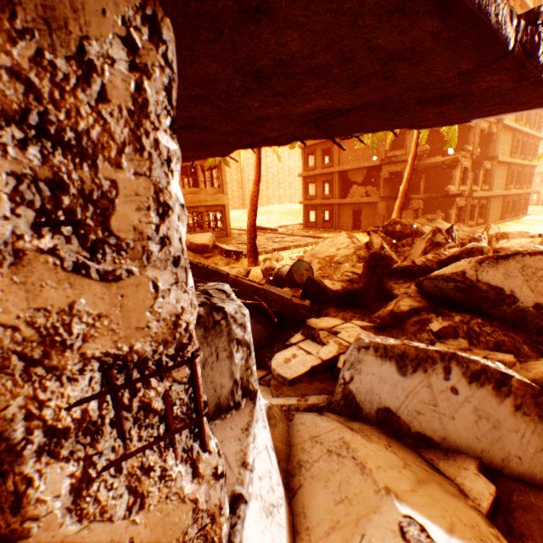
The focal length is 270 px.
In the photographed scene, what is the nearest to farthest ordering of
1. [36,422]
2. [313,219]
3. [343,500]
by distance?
[36,422] < [343,500] < [313,219]

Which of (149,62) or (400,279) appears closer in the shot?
(149,62)

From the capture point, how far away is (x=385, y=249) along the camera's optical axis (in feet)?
16.2

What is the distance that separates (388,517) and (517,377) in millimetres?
1451

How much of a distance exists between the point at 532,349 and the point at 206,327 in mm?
4166

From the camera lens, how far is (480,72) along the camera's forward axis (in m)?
1.90

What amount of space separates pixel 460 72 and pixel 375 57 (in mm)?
748

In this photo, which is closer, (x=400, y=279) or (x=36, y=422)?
(x=36, y=422)

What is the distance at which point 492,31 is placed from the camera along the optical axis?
1422 mm

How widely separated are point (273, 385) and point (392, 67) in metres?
2.94

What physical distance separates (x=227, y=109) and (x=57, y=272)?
219 centimetres

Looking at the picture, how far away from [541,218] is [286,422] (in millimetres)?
44394

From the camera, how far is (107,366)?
0.71m

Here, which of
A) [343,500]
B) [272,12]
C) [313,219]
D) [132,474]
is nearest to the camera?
[132,474]

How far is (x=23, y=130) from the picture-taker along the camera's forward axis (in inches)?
20.7

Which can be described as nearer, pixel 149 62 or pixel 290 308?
pixel 149 62

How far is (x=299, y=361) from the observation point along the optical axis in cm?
325

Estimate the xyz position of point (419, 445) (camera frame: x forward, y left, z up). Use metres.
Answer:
(2.04, -1.11, -1.31)

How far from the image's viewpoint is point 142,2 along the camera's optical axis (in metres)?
0.59

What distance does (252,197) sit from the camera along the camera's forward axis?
42.0ft

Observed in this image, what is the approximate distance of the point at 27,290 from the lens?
562 millimetres

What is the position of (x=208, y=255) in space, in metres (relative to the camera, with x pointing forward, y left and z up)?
(13.73, 3.20, 0.79)

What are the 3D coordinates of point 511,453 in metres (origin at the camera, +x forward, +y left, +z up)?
(1.90, -1.68, -1.27)
